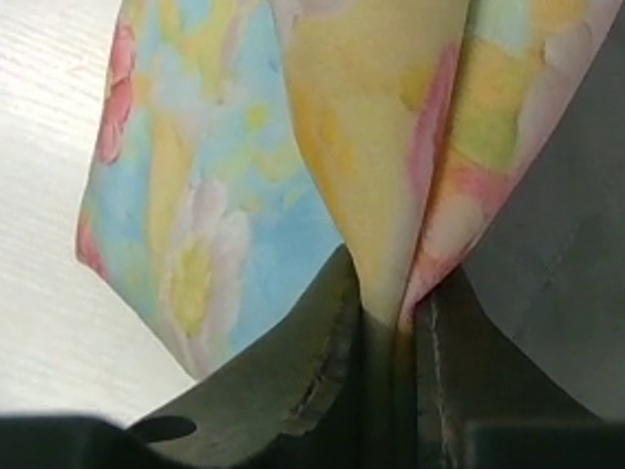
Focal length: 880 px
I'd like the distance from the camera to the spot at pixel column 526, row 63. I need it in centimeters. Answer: 10.3 centimetres
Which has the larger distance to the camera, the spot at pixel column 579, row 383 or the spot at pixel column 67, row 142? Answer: the spot at pixel column 67, row 142
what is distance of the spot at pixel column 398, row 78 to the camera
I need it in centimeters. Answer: 10.4 centimetres
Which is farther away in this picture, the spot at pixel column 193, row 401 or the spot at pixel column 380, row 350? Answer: the spot at pixel column 380, row 350
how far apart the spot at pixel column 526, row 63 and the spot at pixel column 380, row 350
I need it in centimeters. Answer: 4.0 centimetres
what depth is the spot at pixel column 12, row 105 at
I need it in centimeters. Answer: 33.0 centimetres
